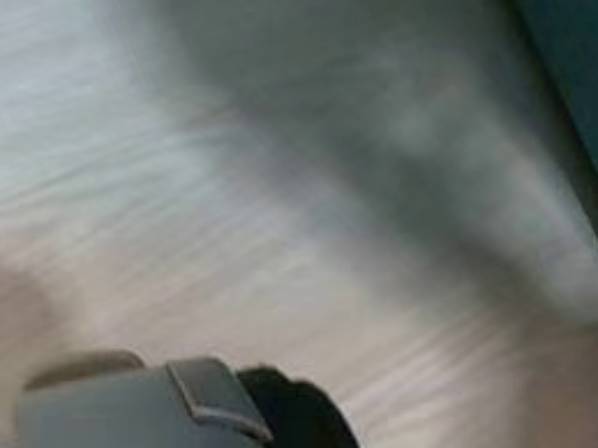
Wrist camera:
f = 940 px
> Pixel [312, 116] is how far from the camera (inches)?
Close to 21 inches.
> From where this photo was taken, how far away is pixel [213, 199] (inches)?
Estimated at 20 inches.
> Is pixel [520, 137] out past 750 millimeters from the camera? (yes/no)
no
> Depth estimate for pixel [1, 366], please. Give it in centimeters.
46 centimeters or so.
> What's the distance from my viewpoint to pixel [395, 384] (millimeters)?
The camera is 520 millimeters from pixel [395, 384].
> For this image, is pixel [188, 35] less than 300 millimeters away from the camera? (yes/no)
no
